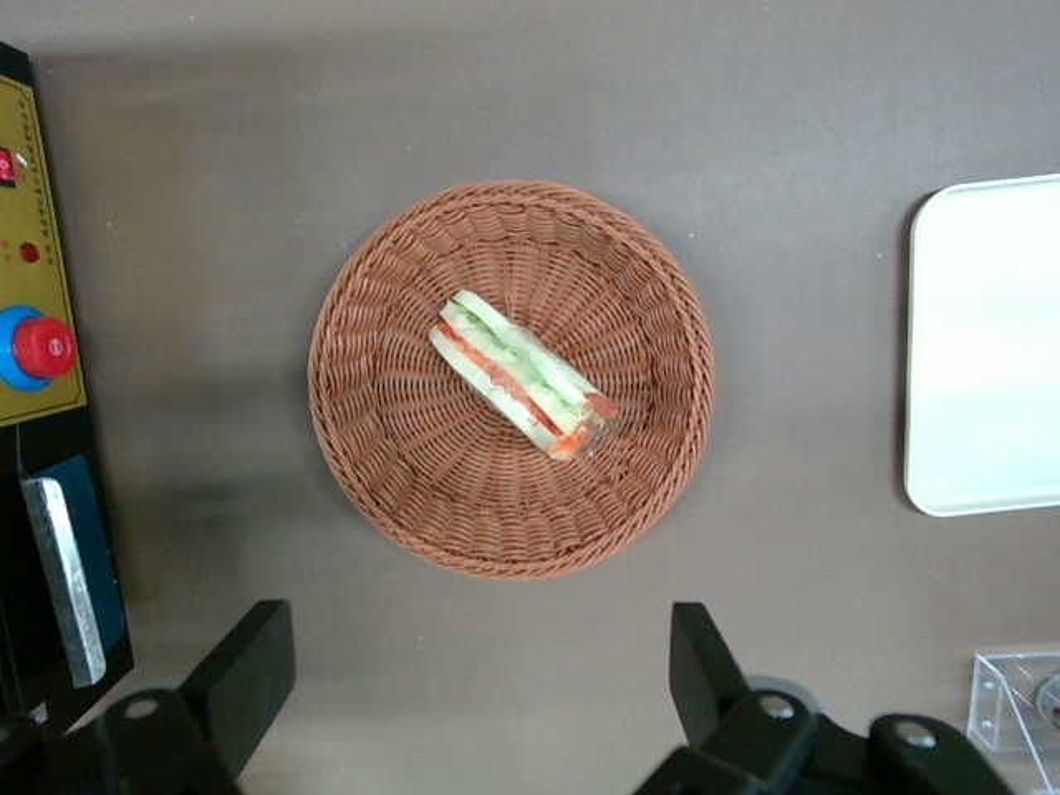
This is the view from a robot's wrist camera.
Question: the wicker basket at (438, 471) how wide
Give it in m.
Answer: 0.292 metres.

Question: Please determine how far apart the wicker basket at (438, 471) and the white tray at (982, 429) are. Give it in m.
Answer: 0.452 metres.

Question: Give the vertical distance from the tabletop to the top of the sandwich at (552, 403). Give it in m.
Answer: 0.129 metres.

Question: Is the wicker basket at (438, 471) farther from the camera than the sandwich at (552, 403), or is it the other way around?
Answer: The wicker basket.

